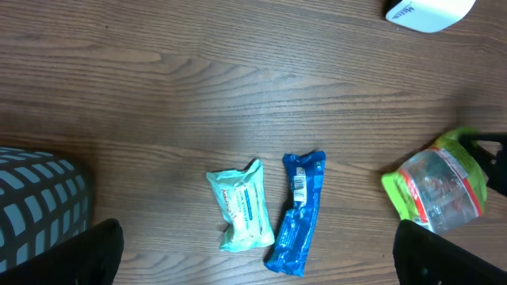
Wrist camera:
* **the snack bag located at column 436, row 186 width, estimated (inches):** 5
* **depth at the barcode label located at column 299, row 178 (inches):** 14
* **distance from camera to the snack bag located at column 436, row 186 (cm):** 36
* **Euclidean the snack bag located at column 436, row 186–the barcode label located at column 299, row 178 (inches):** 8
